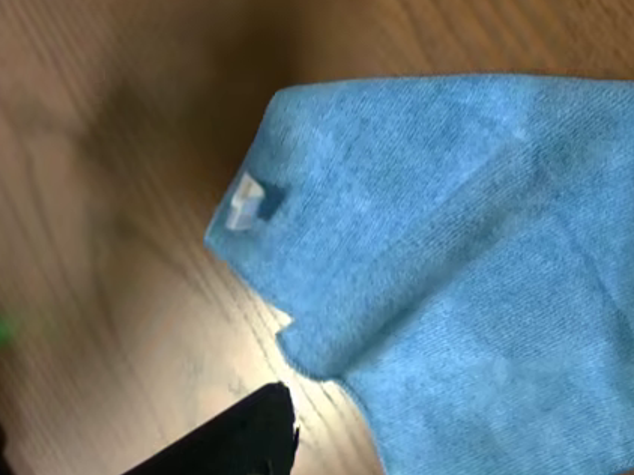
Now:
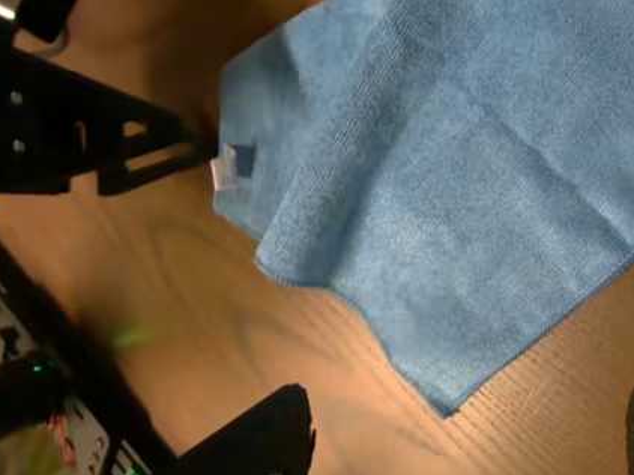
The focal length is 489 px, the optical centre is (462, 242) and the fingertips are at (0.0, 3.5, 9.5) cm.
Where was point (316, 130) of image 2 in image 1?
[376, 204]
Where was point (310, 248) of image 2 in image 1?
[350, 346]
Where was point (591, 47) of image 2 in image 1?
out of view
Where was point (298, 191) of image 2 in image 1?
[364, 286]
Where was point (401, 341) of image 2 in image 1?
[410, 458]
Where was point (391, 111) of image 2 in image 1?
[490, 230]
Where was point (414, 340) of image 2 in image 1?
[427, 461]
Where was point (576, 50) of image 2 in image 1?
out of view
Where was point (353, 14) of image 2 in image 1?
[467, 106]
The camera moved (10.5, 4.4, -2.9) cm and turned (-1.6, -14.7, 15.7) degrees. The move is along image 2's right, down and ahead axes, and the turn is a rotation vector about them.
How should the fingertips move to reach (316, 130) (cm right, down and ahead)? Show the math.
Match in image 1: (376, 204)
Lens distortion: small
Without the rotation = (376, 204) rotated by (1.6, 14.7, -15.7) degrees = (492, 198)
Parallax in x = 492 - 316 = 176 px
Pixels from centre = 492 - 462 = 30 px
Depth = (focal length * move right - pixels from centre * move ahead) / parallax = (489 * 10.5 - 30 * (-2.9)) / 176 = (5134.5 - (-87)) / 176 = 5221.5 / 176 = 29.7 cm
Right of the camera = (x - centre x) * depth / focal length = (316 - 462) * 29.7 / 489 = -8.9 cm
Down from the camera = (y - centre y) * depth / focal length = (130 - 242) * 29.7 / 489 = -6.8 cm
From the fingertips = (right, down, depth) - fingertips = (-8.9, -6.8, 29.7) - (0.0, 3.5, 9.5) = (-8.9, -10.3, 20.2) cm
Would closing now pinch that exact spot? no
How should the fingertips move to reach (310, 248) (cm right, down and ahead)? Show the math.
Match in image 1: (350, 346)
Lens distortion: small
Without the rotation = (350, 346) rotated by (1.6, 14.7, -15.7) degrees = (506, 339)
Parallax in x = 506 - 310 = 196 px
Pixels from centre = 506 - 462 = 44 px
Depth = (focal length * move right - pixels from centre * move ahead) / parallax = (489 * 10.5 - 44 * (-2.9)) / 196 = (5134.5 - (-127.6)) / 196 = 5262.1 / 196 = 26.8 cm
Right of the camera = (x - centre x) * depth / focal length = (310 - 462) * 26.8 / 489 = -8.3 cm
Down from the camera = (y - centre y) * depth / focal length = (248 - 242) * 26.8 / 489 = 0.3 cm
From the fingertips = (right, down, depth) - fingertips = (-8.3, 0.3, 26.8) - (0.0, 3.5, 9.5) = (-8.3, -3.2, 17.3) cm
Would closing now pinch that exact spot? no
